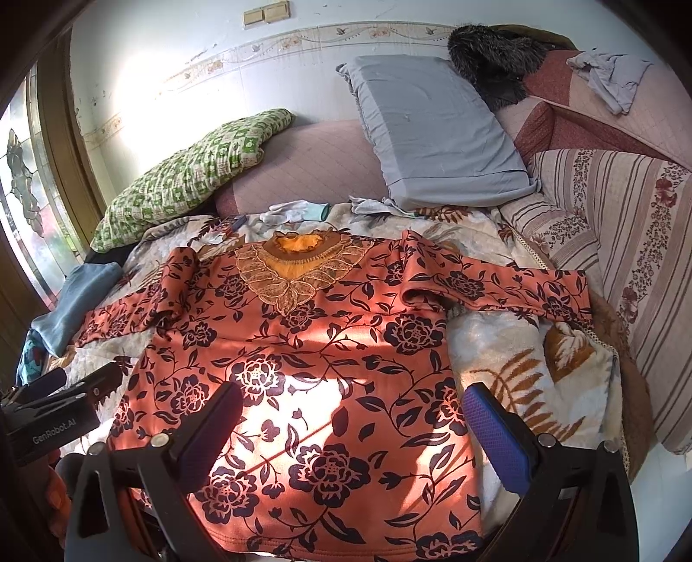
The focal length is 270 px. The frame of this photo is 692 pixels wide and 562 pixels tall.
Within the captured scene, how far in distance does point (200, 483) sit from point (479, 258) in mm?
513

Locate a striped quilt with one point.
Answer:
(627, 268)

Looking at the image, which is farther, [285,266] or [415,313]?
[285,266]

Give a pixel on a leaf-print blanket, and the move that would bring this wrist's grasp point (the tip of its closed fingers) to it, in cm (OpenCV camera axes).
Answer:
(519, 355), offset (18.9, 2.0, 12.4)

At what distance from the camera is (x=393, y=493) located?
0.679 feet

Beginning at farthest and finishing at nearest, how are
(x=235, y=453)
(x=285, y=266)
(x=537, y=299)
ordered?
1. (x=285, y=266)
2. (x=537, y=299)
3. (x=235, y=453)

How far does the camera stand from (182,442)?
6.3 centimetres

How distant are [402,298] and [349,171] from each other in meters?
0.42

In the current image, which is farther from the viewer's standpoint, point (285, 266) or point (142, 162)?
point (142, 162)

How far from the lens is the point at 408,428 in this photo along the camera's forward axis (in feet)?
0.82

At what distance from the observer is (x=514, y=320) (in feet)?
1.01

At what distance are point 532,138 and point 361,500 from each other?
86.0 centimetres

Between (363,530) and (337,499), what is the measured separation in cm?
4.2

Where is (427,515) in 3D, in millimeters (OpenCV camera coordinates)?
(72, 201, 186)

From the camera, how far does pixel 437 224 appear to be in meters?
0.53

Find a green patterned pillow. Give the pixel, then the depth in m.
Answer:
[186,173], 0.554 m

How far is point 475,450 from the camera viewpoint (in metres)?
0.23

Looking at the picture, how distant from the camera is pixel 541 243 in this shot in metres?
0.44

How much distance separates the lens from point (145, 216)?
57.4cm

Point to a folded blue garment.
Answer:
[74, 298]

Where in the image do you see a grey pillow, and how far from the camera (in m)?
[433,130], 0.494 m

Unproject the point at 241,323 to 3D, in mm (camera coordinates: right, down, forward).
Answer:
(-169, 29, 387)
